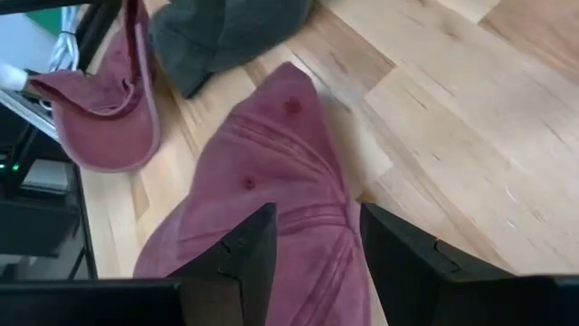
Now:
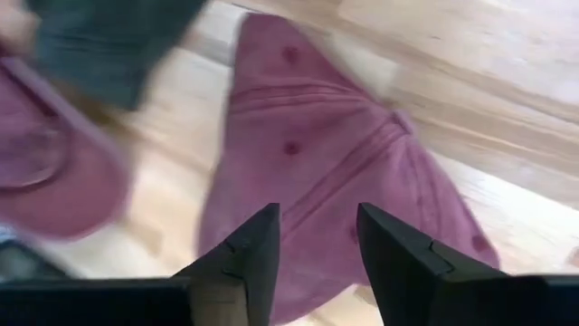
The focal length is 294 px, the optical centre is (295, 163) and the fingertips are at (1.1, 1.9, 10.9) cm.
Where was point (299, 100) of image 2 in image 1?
[270, 144]
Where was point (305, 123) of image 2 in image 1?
[262, 165]
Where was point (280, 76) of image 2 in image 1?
[269, 117]
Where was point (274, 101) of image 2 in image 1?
[250, 134]
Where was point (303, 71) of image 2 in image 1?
[292, 125]
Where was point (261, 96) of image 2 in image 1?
[242, 124]
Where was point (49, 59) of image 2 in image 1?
[154, 36]
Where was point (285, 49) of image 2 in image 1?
[290, 100]
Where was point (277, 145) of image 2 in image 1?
[236, 173]
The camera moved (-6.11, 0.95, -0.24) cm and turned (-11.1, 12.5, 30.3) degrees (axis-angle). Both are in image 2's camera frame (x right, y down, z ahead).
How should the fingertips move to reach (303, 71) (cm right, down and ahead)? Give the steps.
Match in image 1: (292, 125)
Lens distortion: small
Without the rotation = (292, 125) rotated by (11.1, -12.5, -30.3) degrees = (192, 90)
Shift in x = 192 - 303 = -111 px
Pixels from centre = 192 - 295 = -103 px
Depth = (focal length · move right - pixels from centre · move ahead) / shift = (294 · (-6.11) - (-103) · (-0.24)) / (-111) = (-1796.34 - 24.72) / (-111) = -1821.06 / (-111) = 16.4 cm
Right of the camera = (x - centre x) · depth / focal length = (303 - 295) · 16.4 / 294 = 0.4 cm
Down from the camera = (y - centre y) · depth / focal length = (71 - 163) · 16.4 / 294 = -5.1 cm
Offset = (right, down, depth) - fingertips = (0.4, -5.1, 16.4) - (1.1, 1.9, 10.9) = (-0.7, -7.0, 5.5) cm
Between the fingers? no
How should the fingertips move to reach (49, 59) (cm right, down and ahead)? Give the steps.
Match in image 1: (154, 36)
Lens distortion: small
Without the rotation = (154, 36) rotated by (11.1, -12.5, -30.3) degrees = (-30, 71)
Shift in x = -30 - 49 = -79 px
Pixels from centre = -30 - 295 = -325 px
Depth = (focal length · move right - pixels from centre · move ahead) / shift = (294 · (-6.11) - (-325) · (-0.24)) / (-79) = (-1796.34 - 78) / (-79) = -1874.34 / (-79) = 23.7 cm
Right of the camera ≈ -20.2 cm
Down from the camera ≈ -8.5 cm
Offset = (right, down, depth) - fingertips = (-20.2, -8.5, 23.7) - (1.1, 1.9, 10.9) = (-21.3, -10.4, 12.8) cm
Between the fingers? no
